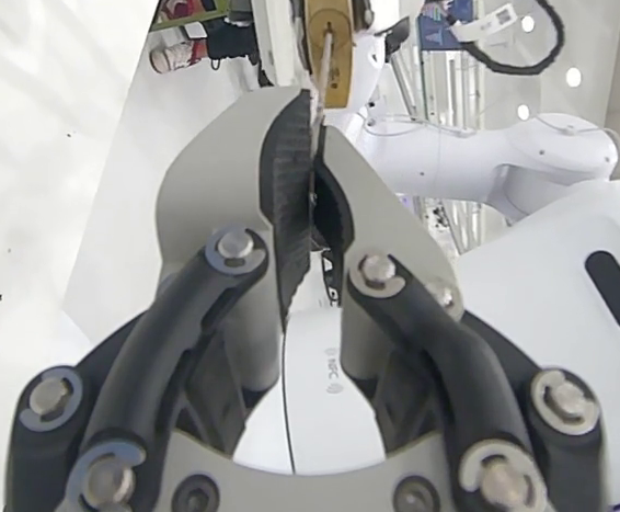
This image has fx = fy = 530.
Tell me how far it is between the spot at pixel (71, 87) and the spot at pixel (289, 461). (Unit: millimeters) 348 mm
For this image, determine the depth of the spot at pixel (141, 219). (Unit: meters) 1.984 m
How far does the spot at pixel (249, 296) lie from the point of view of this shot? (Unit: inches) 3.5 in
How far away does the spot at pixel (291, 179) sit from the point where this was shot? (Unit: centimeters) 11.3 cm
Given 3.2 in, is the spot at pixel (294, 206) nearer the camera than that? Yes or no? no
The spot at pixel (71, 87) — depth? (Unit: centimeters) 43.3 cm
